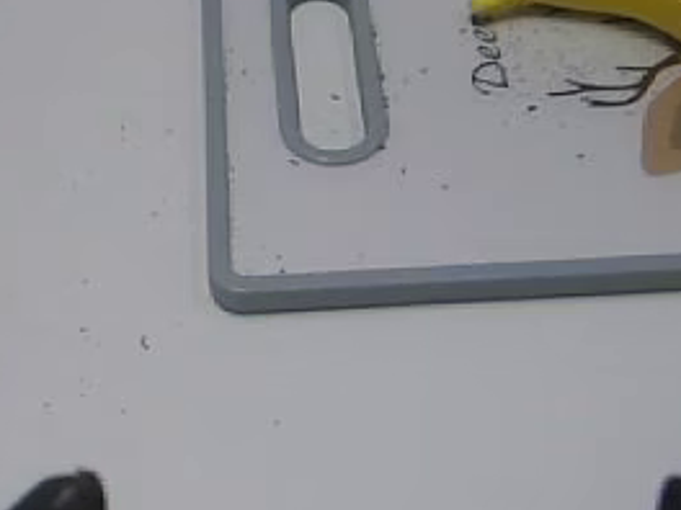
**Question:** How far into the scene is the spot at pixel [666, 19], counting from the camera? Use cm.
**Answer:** That's 48.7 cm.

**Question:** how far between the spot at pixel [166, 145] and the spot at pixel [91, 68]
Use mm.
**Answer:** It comes to 51 mm.

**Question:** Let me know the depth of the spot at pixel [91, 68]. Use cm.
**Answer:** 48.9 cm or so.

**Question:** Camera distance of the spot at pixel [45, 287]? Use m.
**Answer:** Roughly 0.423 m.

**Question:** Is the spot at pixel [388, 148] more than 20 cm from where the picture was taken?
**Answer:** yes

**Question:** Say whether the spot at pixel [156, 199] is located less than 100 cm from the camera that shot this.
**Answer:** yes

